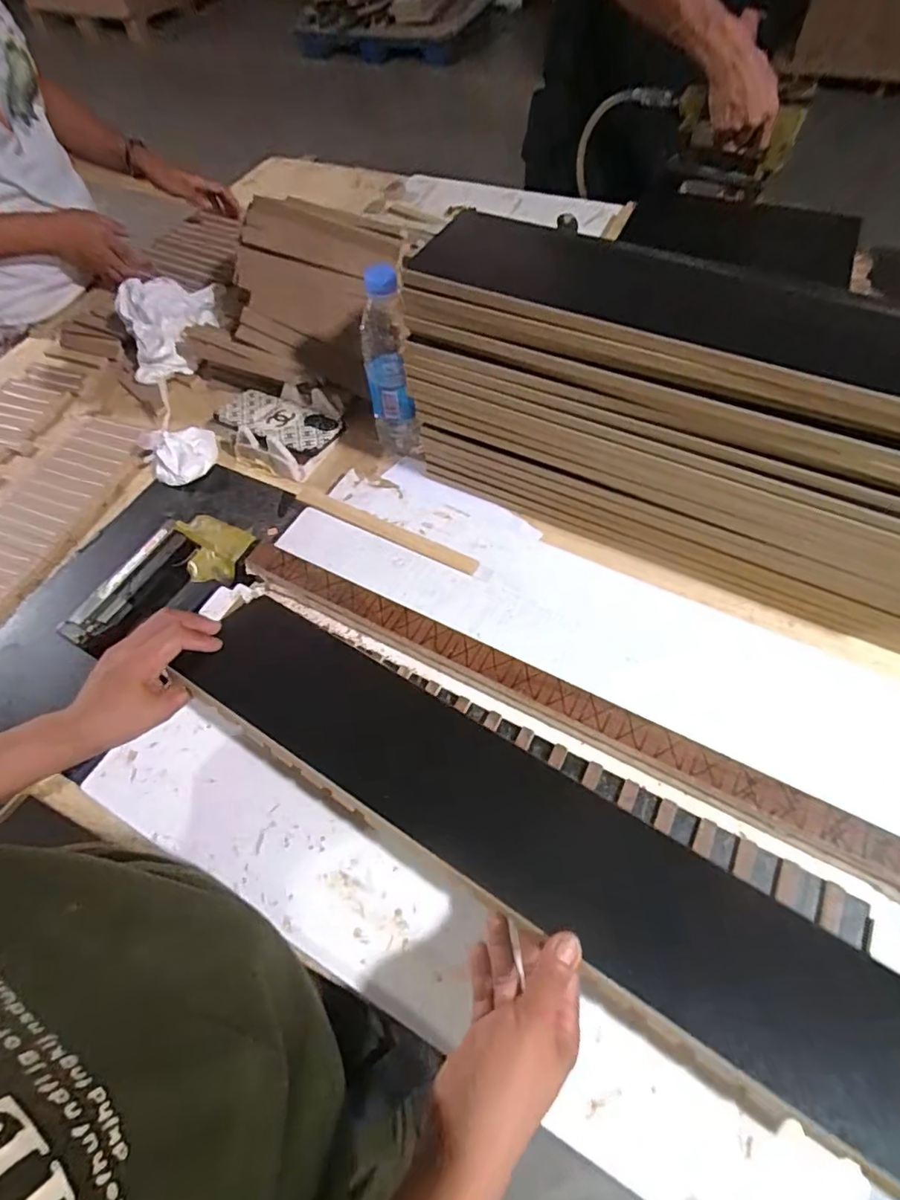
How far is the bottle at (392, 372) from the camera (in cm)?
63.5
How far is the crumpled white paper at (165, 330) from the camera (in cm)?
77.8
